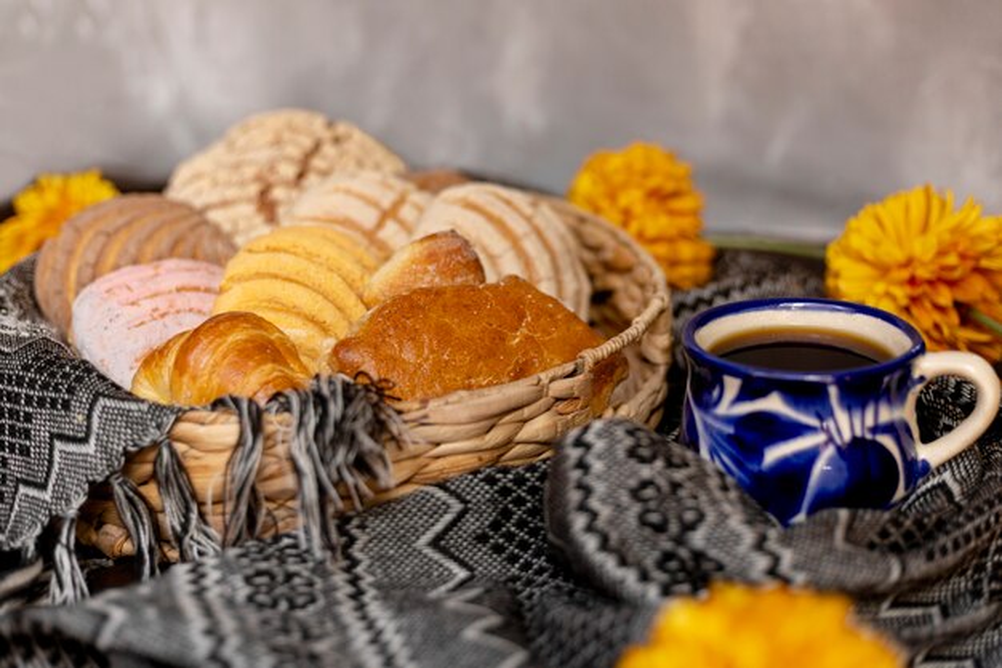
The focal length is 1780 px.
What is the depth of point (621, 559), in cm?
66.5
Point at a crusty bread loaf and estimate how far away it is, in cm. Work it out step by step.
Position in the image: (471, 342)
Opposite edges: (333, 348), (602, 338)
Span in the image = √((602 − 333)² + (348 − 338)²) = 269 px
True span ≈ 11.7 cm
Distance from the camera = focal length × true span ÷ span in the image = 1780 × 11.7 ÷ 269 = 77.4 cm
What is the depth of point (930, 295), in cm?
83.6
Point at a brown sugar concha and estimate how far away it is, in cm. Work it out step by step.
Position in the image: (274, 167)
Opposite edges: (172, 196), (373, 138)
Span in the image = √((373 − 172)² + (196 − 138)²) = 209 px
True span ≈ 12.6 cm
Distance from the camera = focal length × true span ÷ span in the image = 1780 × 12.6 ÷ 209 = 107.3 cm
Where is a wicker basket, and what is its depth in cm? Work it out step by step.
Position in the image: (448, 415)
Opposite edges: (79, 535), (669, 324)
Span in the image = √((669 − 79)² + (535 − 324)²) = 627 px
True span ≈ 26.3 cm
Distance from the camera = focal length × true span ÷ span in the image = 1780 × 26.3 ÷ 627 = 74.7 cm
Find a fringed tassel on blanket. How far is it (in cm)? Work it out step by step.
Position in the image: (336, 450)
Opposite edges: (319, 556), (348, 378)
Span in the image = √((348 − 319)² + (556 − 378)²) = 180 px
True span ≈ 7.1 cm
Distance from the camera = focal length × true span ÷ span in the image = 1780 × 7.1 ÷ 180 = 70.2 cm
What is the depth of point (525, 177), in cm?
130.3
